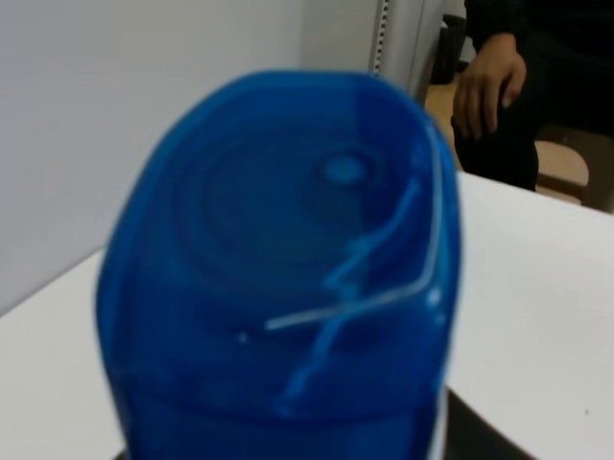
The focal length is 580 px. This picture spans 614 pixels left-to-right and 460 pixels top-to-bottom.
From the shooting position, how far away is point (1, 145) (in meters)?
0.286

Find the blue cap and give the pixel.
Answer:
(288, 269)
